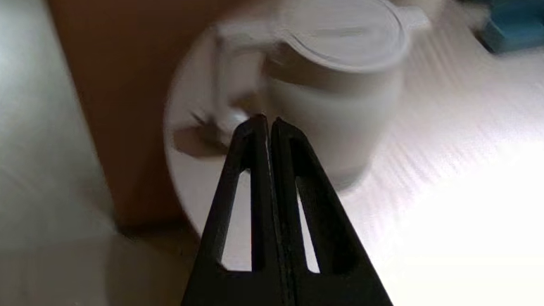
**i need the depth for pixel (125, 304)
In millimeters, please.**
1165

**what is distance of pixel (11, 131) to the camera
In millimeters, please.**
1430

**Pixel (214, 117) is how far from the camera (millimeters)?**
515

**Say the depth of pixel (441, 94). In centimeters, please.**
61.1

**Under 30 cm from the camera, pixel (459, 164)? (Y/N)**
N

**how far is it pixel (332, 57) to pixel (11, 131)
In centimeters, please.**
139.3

